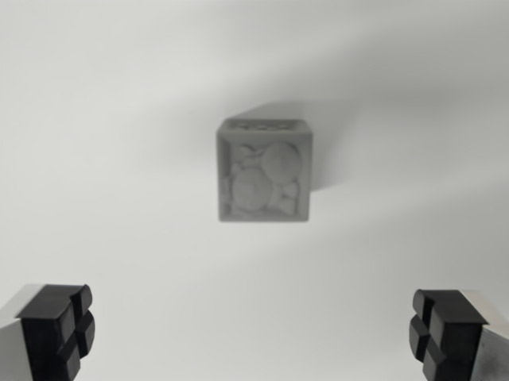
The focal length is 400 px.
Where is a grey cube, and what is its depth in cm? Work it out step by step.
Pixel: (264, 155)
Edges: (218, 170), (310, 170)
Apparent size = 310 - 218 = 92 px
Actual size ≈ 5.3 cm
Depth = focal length · actual size / apparent size = 400 · 5.3 / 92 = 23.0 cm
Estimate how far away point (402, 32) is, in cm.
25.6
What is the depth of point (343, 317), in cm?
31.9
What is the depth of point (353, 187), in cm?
28.7
